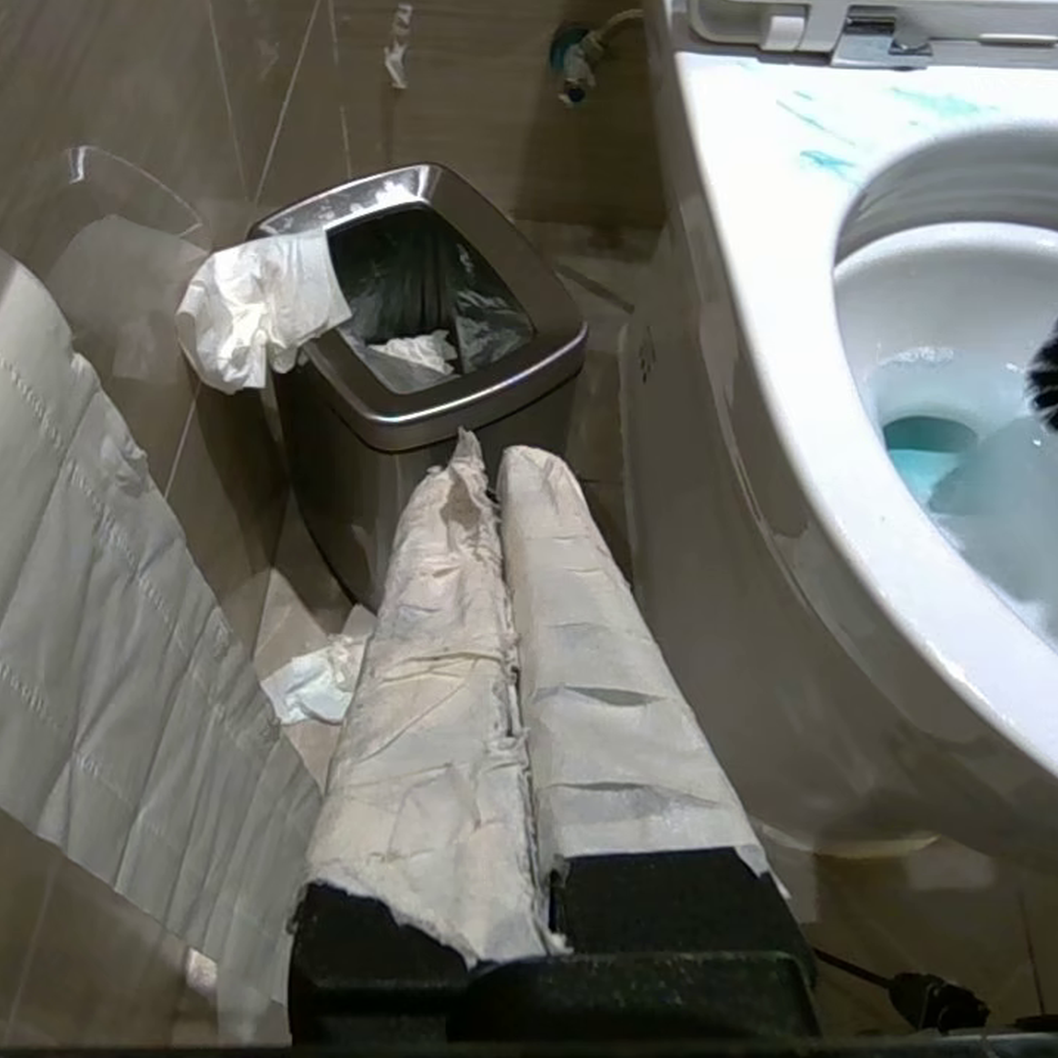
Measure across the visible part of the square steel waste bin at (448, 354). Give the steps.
True span ≈ 22.5 cm
Endpoints: (278, 427), (574, 301)
Apparent span = √((574 − 278)² + (427 − 301)²) = 322 px
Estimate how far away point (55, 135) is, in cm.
41.7
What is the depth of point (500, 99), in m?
1.02
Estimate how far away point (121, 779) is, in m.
0.28
